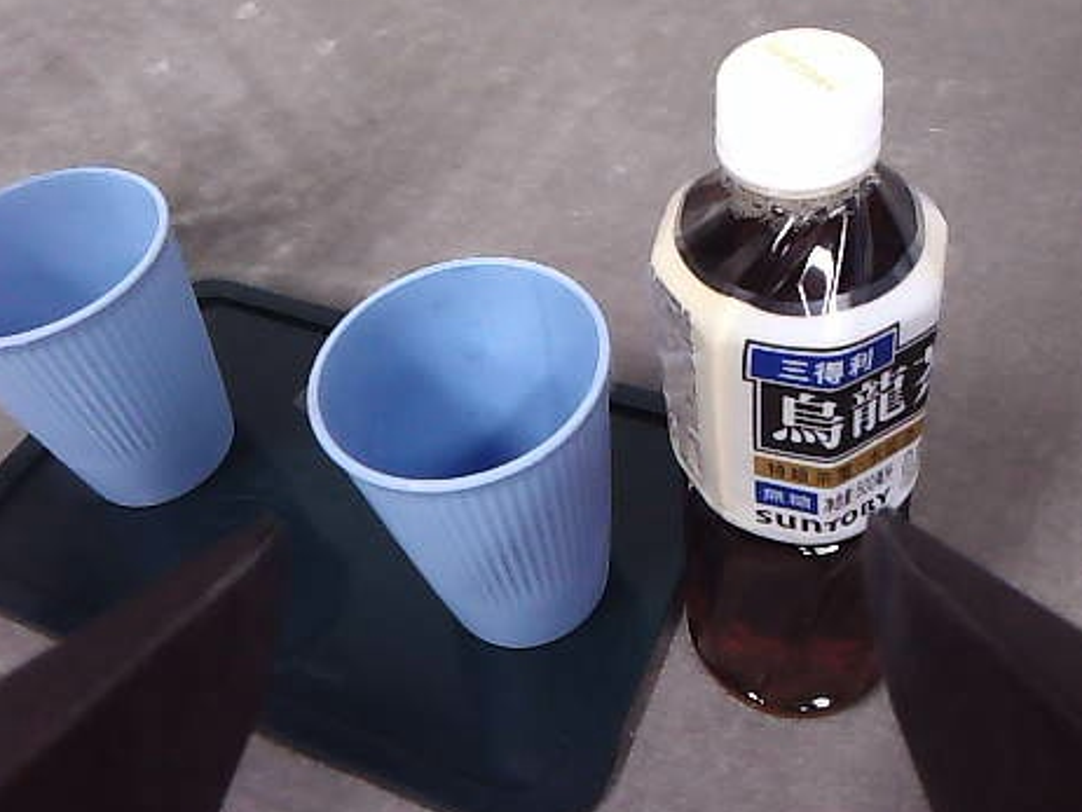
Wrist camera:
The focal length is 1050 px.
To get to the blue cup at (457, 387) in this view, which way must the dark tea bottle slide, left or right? left
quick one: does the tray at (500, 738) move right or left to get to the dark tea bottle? right
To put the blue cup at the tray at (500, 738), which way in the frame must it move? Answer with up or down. down
